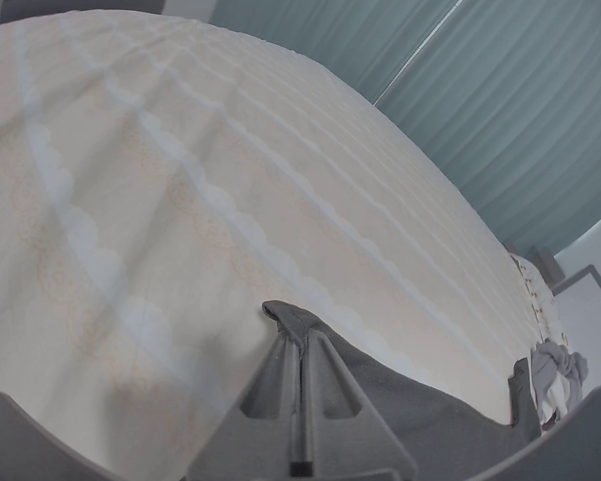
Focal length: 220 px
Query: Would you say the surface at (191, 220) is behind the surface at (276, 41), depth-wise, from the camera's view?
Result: no
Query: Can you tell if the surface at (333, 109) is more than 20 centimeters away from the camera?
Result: yes
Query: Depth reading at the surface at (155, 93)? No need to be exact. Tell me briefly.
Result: The depth of the surface at (155, 93) is 14 centimeters.
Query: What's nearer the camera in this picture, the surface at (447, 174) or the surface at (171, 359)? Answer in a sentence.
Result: In this photo, of the surface at (447, 174) and the surface at (171, 359), the one closer to the camera is the surface at (171, 359).
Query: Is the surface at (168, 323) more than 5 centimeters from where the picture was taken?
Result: yes
